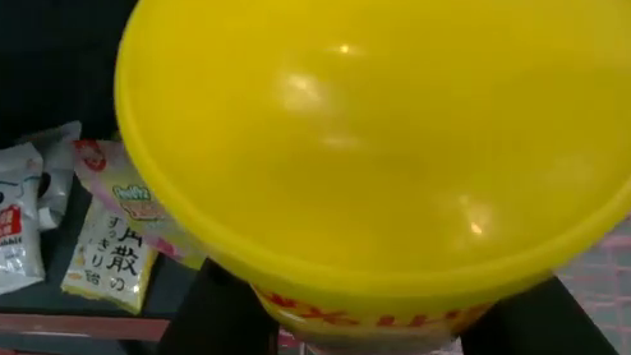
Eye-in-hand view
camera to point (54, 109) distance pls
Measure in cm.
roughly 65.3 cm
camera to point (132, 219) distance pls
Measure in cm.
roughly 44.6 cm
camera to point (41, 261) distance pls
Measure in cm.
roughly 59.7 cm
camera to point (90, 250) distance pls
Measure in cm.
roughly 55.3 cm
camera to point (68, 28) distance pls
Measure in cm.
roughly 50.2 cm
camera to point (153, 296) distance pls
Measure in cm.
roughly 52.8 cm
